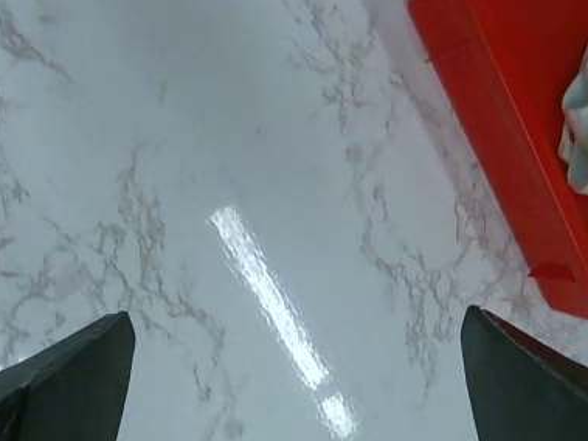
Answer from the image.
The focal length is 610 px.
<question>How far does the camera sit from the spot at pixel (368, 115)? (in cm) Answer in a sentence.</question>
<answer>The range from the camera to the spot at pixel (368, 115) is 41.1 centimeters.</answer>
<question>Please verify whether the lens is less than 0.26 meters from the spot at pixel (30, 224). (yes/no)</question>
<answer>no</answer>
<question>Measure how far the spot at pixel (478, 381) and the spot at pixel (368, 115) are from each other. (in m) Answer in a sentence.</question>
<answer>The straight-line distance between the spot at pixel (478, 381) and the spot at pixel (368, 115) is 0.297 meters.</answer>
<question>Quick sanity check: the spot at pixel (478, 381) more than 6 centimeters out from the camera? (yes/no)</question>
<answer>yes</answer>
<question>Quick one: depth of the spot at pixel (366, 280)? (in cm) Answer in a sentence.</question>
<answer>The spot at pixel (366, 280) has a depth from the camera of 41.2 centimeters.</answer>
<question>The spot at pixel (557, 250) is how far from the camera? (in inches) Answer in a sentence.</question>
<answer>The spot at pixel (557, 250) appears at a camera distance of 16.2 inches.</answer>
